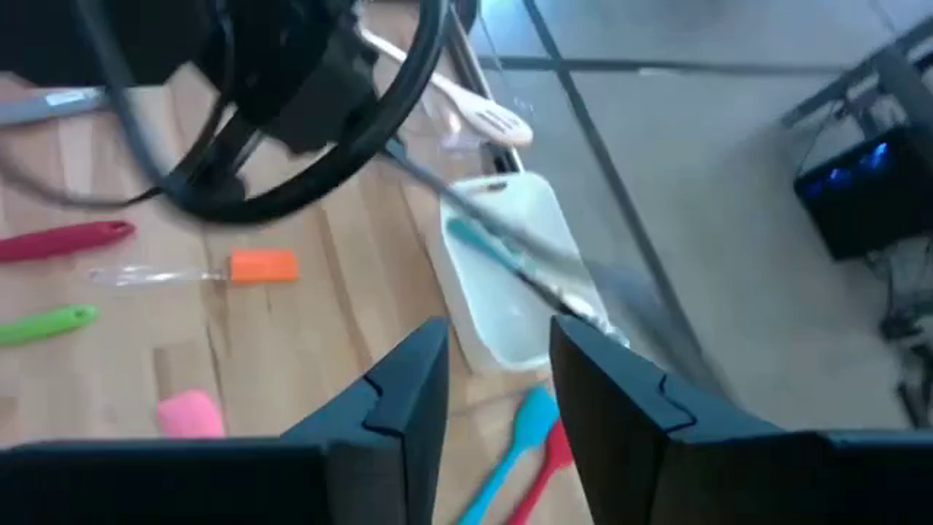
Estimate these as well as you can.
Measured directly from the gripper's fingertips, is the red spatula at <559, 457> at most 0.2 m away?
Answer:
no
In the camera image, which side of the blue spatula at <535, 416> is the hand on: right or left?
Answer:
left
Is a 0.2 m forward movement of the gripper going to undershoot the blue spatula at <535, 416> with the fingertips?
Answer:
yes
